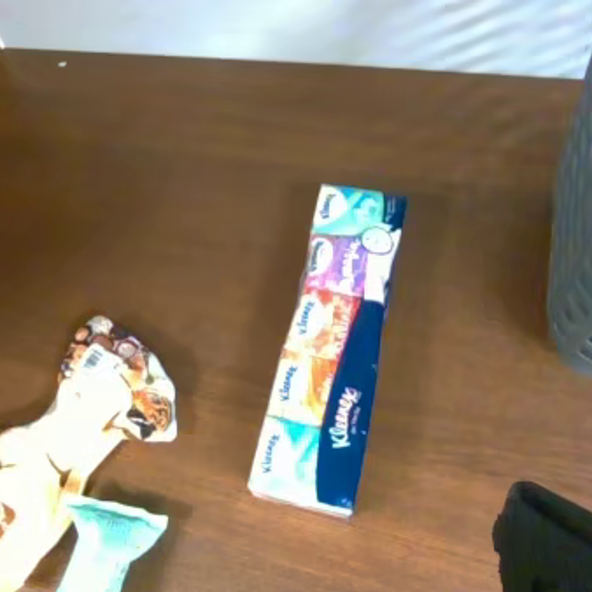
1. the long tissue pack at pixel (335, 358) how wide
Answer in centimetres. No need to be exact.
7 centimetres
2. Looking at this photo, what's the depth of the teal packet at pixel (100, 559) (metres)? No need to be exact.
0.42 metres
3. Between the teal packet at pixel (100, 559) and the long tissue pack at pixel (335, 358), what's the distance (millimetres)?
230 millimetres
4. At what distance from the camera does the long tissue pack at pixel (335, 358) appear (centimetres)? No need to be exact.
43 centimetres
